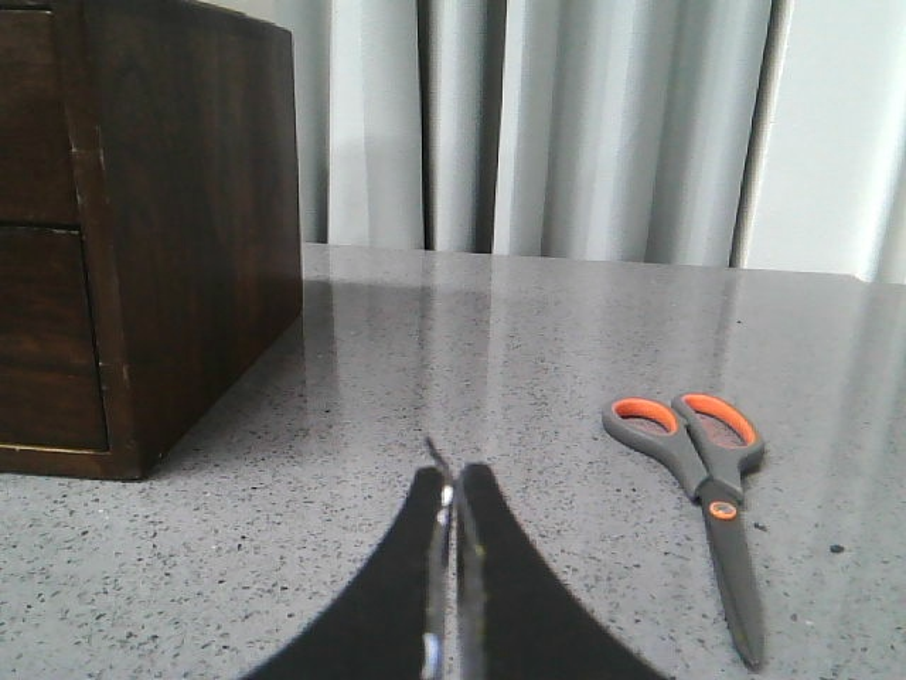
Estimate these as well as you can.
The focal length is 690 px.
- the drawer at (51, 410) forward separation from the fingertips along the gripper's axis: 17.5 centimeters
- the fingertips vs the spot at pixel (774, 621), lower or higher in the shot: higher
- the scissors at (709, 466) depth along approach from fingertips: 18.3 centimeters
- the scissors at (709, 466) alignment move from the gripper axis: 12.0 centimeters to the right, then 10.6 centimeters down
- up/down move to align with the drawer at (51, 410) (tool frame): 7.0 centimeters down
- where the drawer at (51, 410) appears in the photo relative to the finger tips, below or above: above
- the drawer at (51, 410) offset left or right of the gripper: 17.4 centimeters to the left
